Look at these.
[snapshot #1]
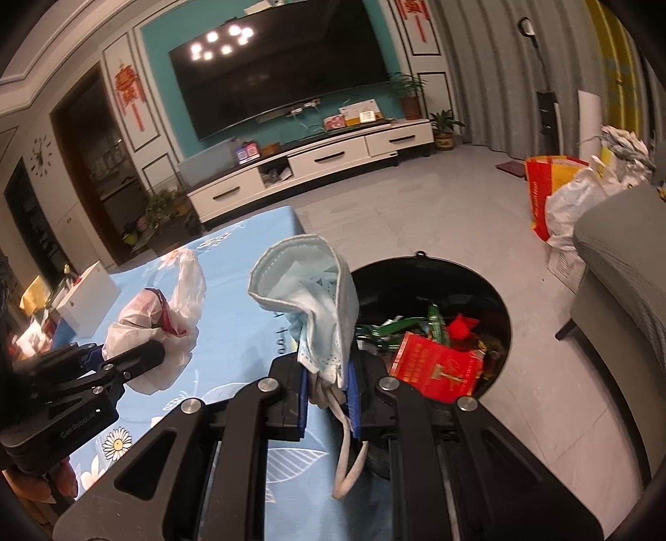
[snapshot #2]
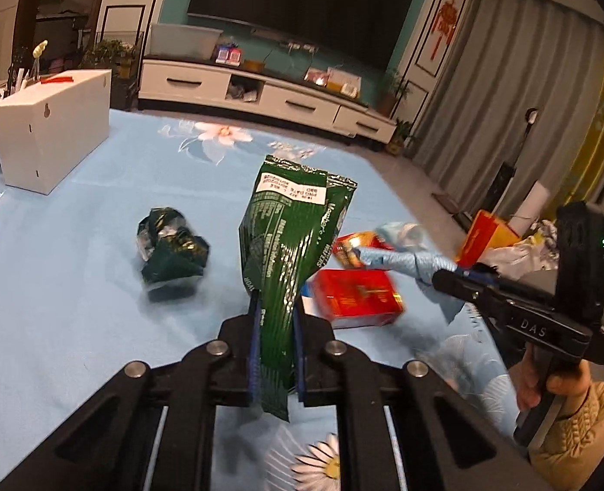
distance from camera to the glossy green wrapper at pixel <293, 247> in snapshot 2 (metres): 0.1
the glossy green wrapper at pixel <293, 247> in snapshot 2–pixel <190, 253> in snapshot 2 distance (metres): 0.1
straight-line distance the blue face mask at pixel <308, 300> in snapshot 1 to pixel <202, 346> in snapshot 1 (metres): 0.3
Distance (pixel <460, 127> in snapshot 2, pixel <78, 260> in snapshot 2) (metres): 2.8
